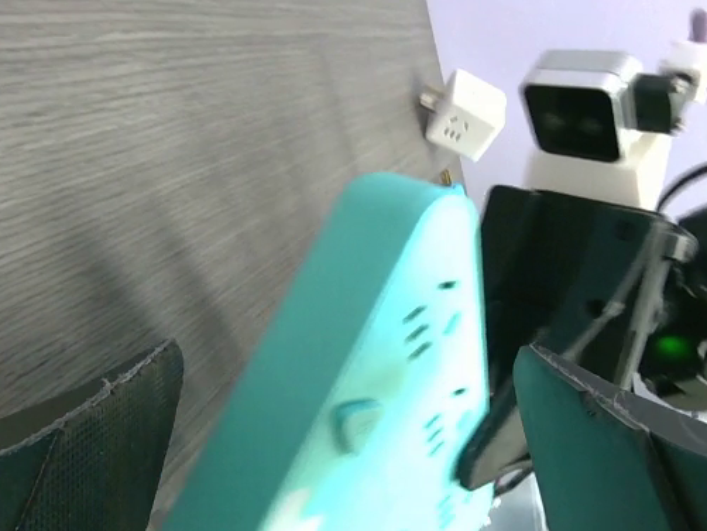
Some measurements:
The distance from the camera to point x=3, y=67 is 15.9 cm.
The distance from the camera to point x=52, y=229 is 16.4 cm.
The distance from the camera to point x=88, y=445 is 9.4 cm.
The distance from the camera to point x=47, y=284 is 15.9 cm.
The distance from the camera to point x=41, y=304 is 15.7 cm.
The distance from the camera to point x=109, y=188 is 18.6 cm.
